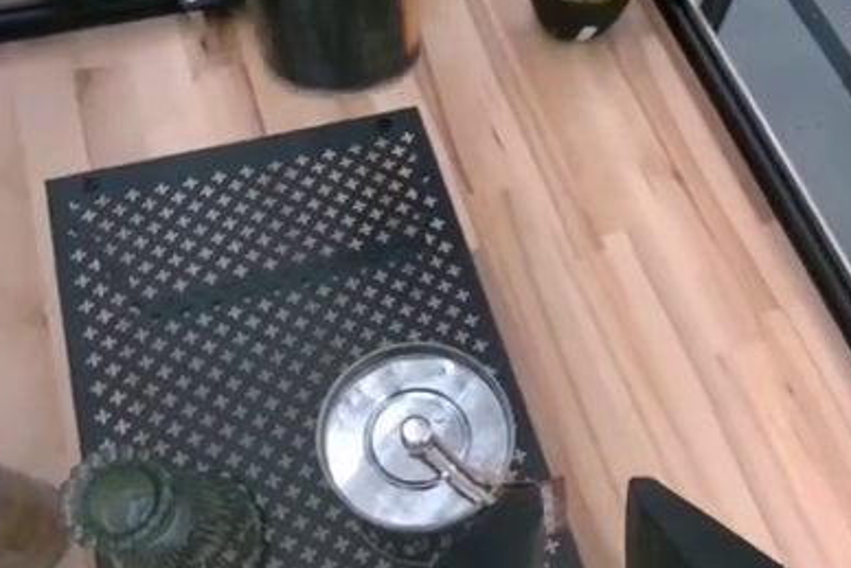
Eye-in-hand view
What gripper opening do I need for the silver tin at (417, 426)? Answer in cm. Answer in a sentence.
Answer:
To grasp the silver tin at (417, 426), the gripper must open about 7.4 centimetres.
Give me the depth of the silver tin at (417, 426). Answer in cm. Answer in a sentence.
Answer:
The distance from the camera to the silver tin at (417, 426) is 27.2 centimetres.
